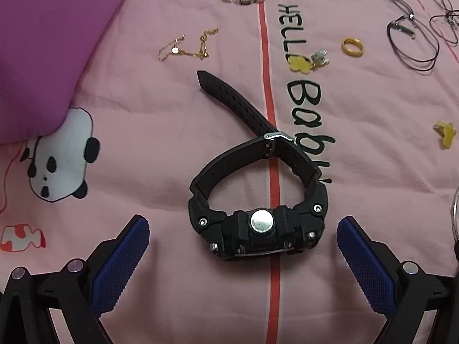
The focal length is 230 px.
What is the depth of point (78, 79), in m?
0.175
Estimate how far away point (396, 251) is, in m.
0.114
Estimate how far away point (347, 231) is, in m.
0.101
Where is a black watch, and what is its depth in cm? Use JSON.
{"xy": [282, 229], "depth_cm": 9.6}
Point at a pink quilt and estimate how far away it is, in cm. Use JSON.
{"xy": [200, 322], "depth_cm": 10.5}
